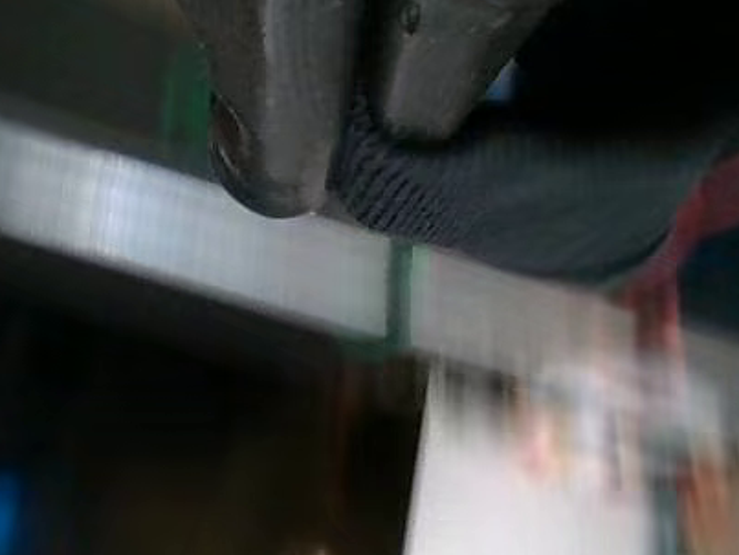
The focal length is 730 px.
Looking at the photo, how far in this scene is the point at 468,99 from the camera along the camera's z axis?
7.1cm

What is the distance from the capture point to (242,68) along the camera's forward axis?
0.065m

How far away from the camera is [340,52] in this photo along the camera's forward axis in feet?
0.211

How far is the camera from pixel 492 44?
0.215ft

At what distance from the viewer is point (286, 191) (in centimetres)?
8.3

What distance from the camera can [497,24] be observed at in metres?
0.064

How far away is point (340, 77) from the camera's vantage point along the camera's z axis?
6.7 centimetres

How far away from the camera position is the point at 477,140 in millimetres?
80
